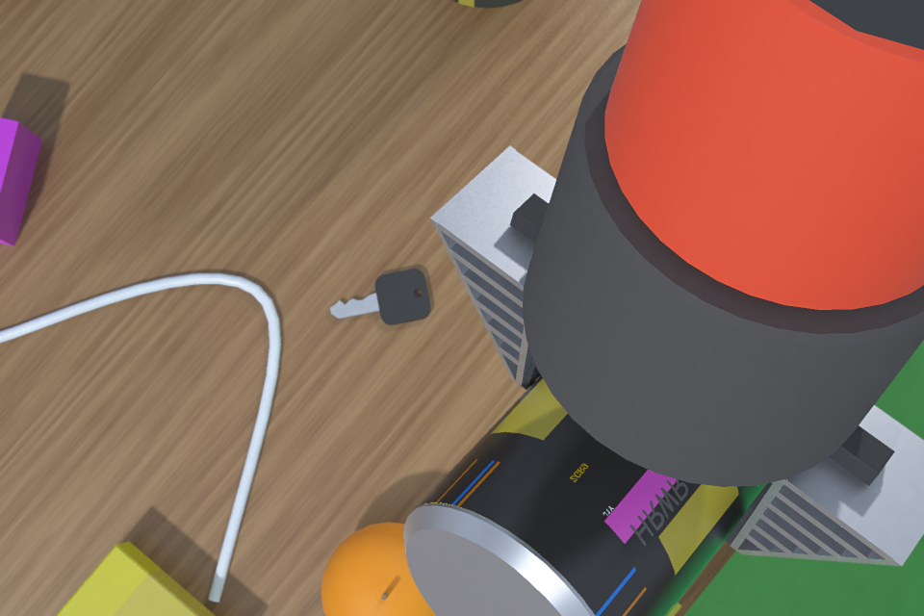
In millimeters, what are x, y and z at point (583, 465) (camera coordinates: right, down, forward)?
(30, 38, 357)

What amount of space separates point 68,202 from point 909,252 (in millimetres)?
531

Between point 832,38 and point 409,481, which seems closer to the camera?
point 832,38

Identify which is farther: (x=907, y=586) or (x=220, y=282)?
(x=907, y=586)

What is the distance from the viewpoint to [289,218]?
2.338 ft

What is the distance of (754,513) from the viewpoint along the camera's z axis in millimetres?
358

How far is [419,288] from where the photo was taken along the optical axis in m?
0.705

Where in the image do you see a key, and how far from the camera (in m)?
(392, 299), 0.705 m

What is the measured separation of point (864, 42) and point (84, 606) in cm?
53.3

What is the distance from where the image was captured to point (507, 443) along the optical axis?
1.206ft

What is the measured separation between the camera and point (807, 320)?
0.895 ft

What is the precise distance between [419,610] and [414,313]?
0.144 meters

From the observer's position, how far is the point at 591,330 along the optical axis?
0.300 metres

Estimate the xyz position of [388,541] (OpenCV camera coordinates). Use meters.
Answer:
(-0.033, 0.103, 0.649)

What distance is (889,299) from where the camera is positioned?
27.4 cm

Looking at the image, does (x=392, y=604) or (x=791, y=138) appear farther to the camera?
(x=392, y=604)

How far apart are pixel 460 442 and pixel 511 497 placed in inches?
13.78

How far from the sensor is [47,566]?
695 mm
